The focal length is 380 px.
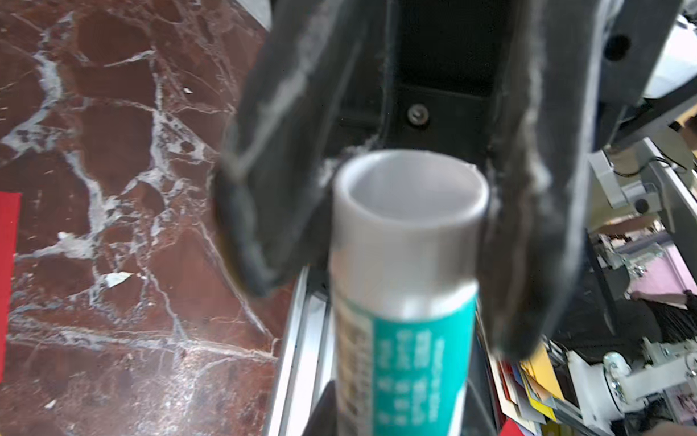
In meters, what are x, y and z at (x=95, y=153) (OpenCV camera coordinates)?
(-0.197, -0.050, 0.330)

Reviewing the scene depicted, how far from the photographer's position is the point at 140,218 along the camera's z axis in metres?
0.34

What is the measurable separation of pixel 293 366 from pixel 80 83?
294 millimetres

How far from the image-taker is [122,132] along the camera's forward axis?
353mm

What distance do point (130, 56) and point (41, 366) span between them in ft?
0.85

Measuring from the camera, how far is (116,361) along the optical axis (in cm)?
29.0

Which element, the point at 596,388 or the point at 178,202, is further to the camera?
the point at 596,388

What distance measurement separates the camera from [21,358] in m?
0.26

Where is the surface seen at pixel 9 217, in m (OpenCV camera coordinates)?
(-0.212, -0.002, 0.276)

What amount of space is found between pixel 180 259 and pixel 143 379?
87 millimetres

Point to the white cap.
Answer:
(408,208)

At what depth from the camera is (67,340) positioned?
0.28 m

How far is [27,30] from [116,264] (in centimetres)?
19.0

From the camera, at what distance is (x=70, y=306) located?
0.928 feet

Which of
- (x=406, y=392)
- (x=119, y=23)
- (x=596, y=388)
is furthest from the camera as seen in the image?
(x=596, y=388)

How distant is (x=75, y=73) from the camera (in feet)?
1.12

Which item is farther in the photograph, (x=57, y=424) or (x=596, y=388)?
(x=596, y=388)

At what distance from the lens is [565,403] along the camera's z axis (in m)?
0.77
